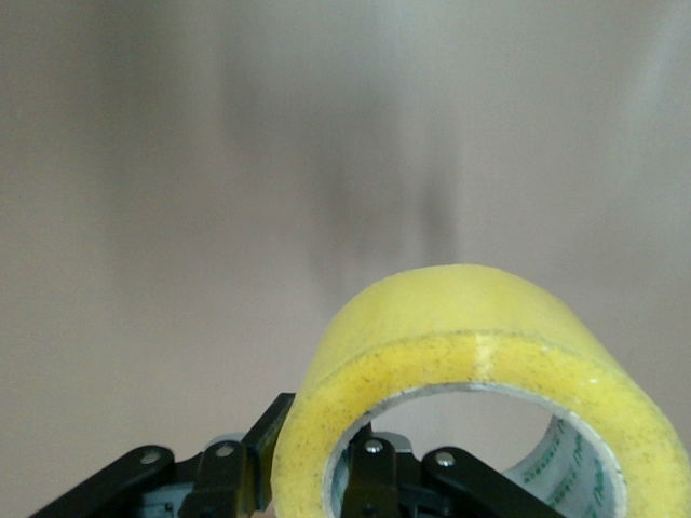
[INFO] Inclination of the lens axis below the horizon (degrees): 86°
